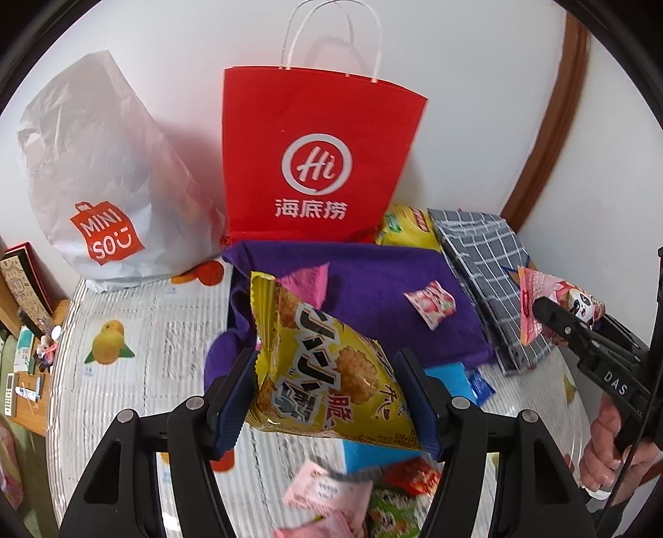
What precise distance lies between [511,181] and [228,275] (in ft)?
2.300

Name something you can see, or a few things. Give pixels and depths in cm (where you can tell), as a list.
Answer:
- purple cloth [373,289]: 37.0 cm
- yellow rice-cracker bag [323,364]: 8.0 cm
- white Miniso bag [99,182]
- red paper bag [315,157]: 27.1 cm
- small strawberry packet [433,303]: 34.7 cm

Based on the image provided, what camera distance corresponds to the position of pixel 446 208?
0.534m

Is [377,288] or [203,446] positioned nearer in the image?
[203,446]

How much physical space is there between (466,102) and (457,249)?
0.975 ft

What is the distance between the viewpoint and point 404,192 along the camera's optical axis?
18.84 inches

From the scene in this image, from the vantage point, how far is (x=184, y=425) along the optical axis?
58mm

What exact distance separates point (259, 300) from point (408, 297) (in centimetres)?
30.8

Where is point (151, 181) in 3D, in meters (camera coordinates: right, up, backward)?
(-0.184, 0.112, -0.203)

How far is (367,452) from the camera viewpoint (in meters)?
0.178

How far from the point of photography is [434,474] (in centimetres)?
18.8

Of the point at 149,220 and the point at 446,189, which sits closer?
the point at 149,220

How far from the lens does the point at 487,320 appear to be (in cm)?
34.1

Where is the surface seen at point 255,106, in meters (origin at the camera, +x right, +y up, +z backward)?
(-0.074, 0.188, -0.207)

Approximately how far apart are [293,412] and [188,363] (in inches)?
9.16

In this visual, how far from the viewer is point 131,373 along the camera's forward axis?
222 millimetres

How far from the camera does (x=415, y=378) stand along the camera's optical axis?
84mm

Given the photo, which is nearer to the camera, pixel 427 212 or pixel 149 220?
pixel 149 220
